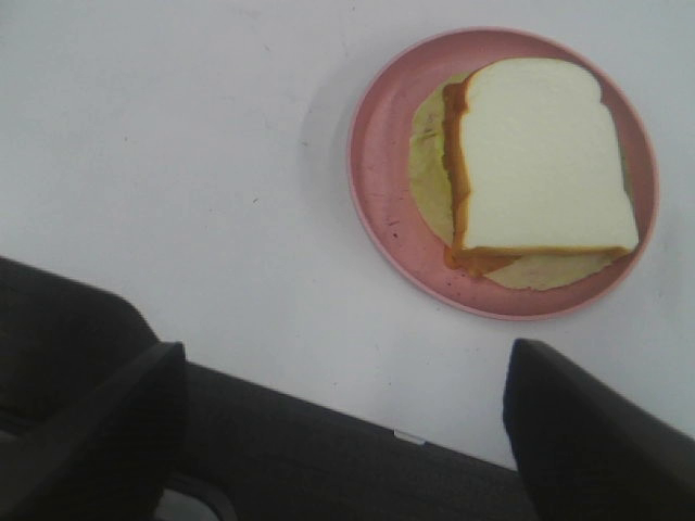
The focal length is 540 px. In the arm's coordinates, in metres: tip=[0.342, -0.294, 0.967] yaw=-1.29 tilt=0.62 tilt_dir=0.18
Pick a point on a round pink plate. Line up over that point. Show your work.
Round pink plate: pixel (394, 225)
Where the gripper would land: (311, 378)
Gap right in the image ≈ 0.055 m
Gap up in the image ≈ 0.101 m
Image right, in the arm's axes = (cos(yaw), sin(yaw)) = (cos(-1.29), sin(-1.29)) = (0.277, -0.961)
Image up, in the arm's axes = (-sin(yaw), cos(yaw)) = (0.961, 0.277)
Move = gap right × image right + gap up × image up = 0.055 × (0.277, -0.961) + 0.101 × (0.961, 0.277) = (0.112, -0.025) m
New position = tip + move = (0.342, -0.294) + (0.112, -0.025) = (0.454, -0.319) m
Length of the move = √(0.112² + (-0.025)²) = 0.115 m
Lined up before moving (within 0.02 m)? 0.115 ≥ 0.02, so no
